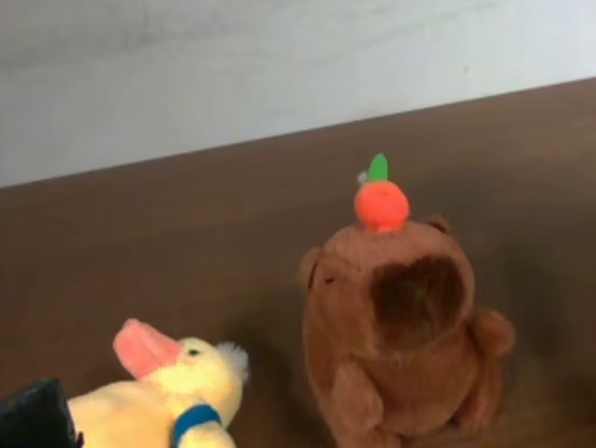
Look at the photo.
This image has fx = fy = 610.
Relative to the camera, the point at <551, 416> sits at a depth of 28.2 centimeters.
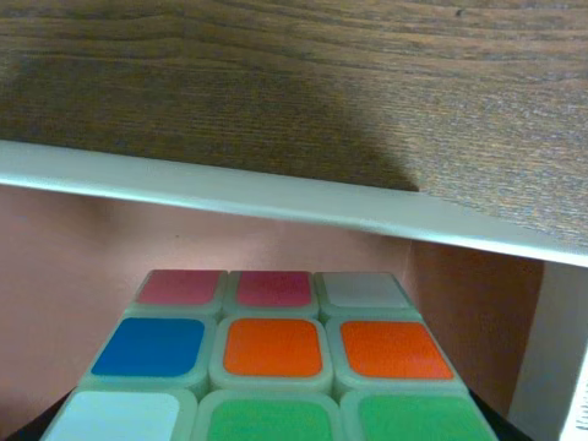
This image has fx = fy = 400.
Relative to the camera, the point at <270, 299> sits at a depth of 8.6 centimeters.
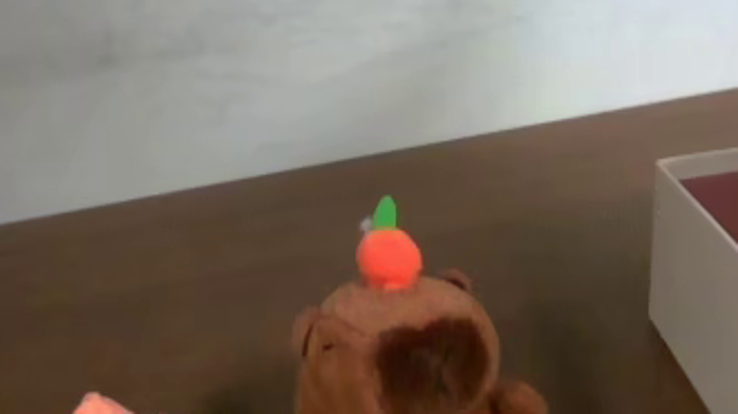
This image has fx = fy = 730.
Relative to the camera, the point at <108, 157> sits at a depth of 61.5 centimeters.
